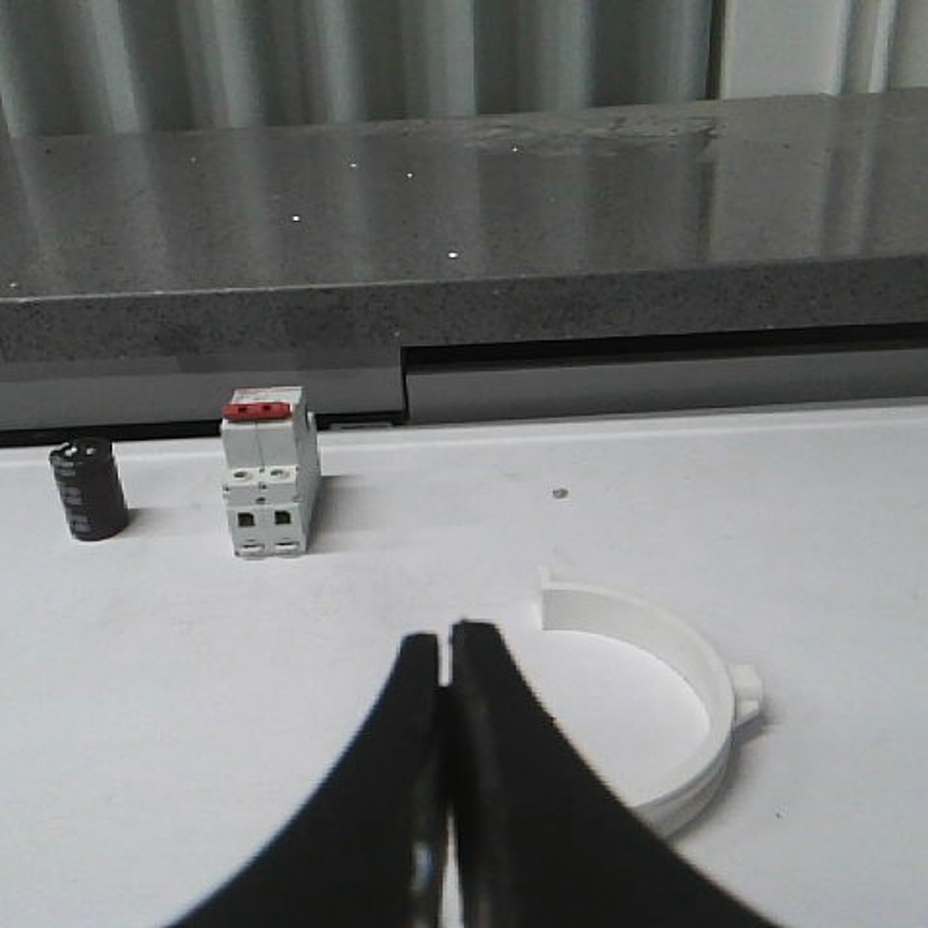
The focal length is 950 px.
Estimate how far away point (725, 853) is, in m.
0.31
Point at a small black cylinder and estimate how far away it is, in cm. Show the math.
Pixel: (89, 490)
Endpoints: (76, 437), (102, 538)
Span in the image = √((102 − 76)² + (538 − 437)²) = 104 px
True span ≈ 5.4 cm
Distance from the camera = focal length × true span ÷ span in the image = 950 × 5.4 ÷ 104 = 49.3 cm
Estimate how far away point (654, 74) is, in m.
1.02
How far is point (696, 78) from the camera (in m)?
1.01
